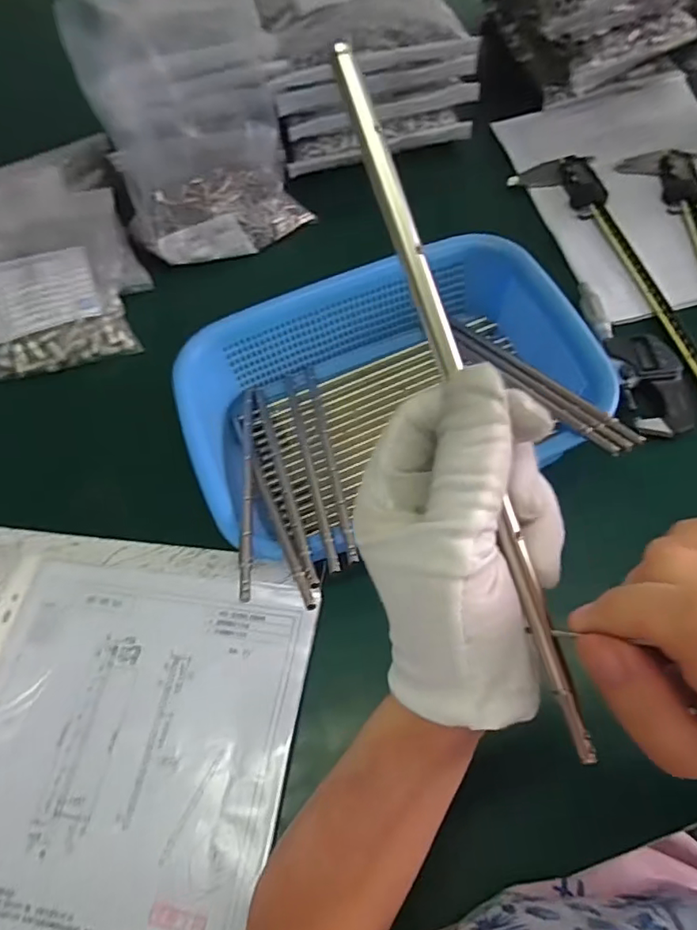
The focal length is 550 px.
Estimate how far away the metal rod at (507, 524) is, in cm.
17.1
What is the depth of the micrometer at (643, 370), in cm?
45.8
